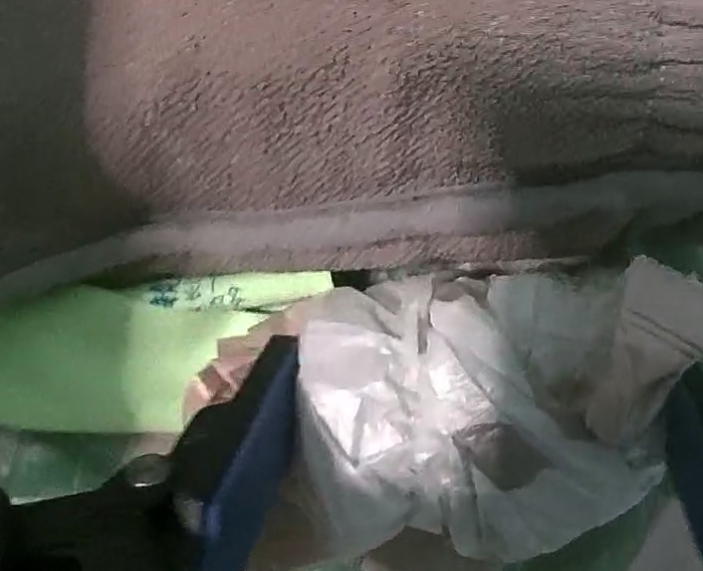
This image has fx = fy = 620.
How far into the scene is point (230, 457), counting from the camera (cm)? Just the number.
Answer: 8.7
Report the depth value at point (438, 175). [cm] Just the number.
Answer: 9.4
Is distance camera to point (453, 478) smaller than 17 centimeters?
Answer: Yes.
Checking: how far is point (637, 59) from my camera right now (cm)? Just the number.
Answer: 7.5
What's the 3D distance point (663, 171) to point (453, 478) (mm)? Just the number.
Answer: 60
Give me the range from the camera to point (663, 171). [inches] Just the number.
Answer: 3.4
